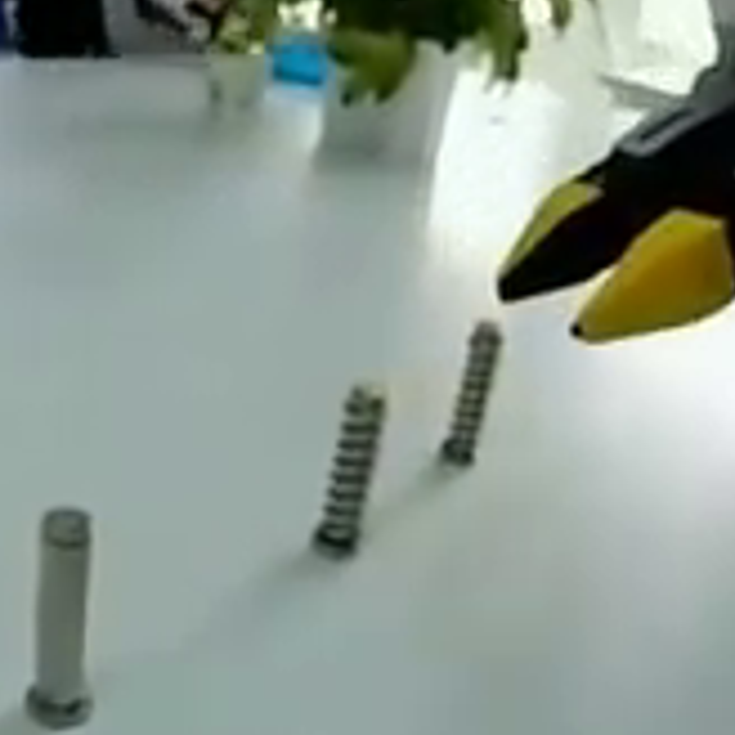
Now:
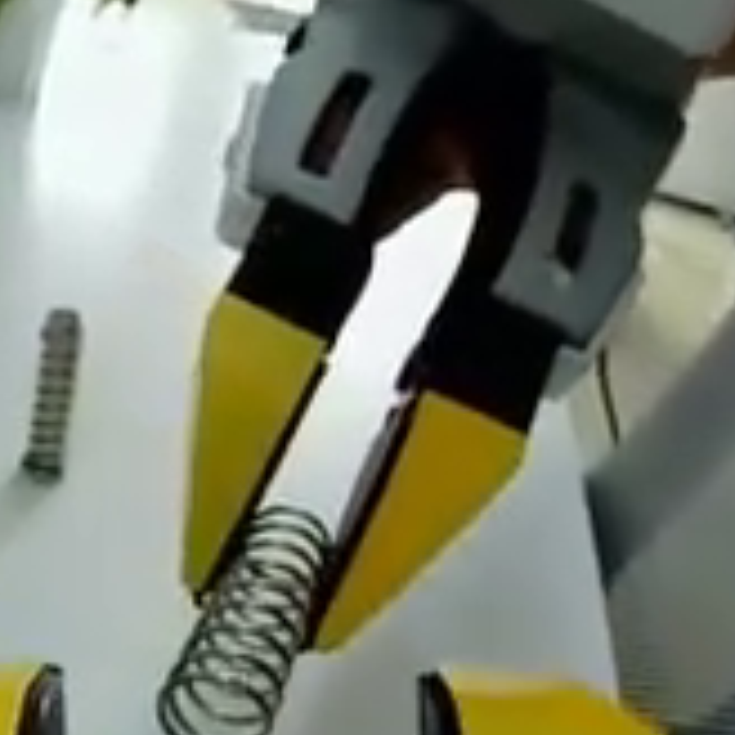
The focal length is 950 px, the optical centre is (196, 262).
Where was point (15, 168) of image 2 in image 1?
[416, 224]
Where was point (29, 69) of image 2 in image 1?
[426, 138]
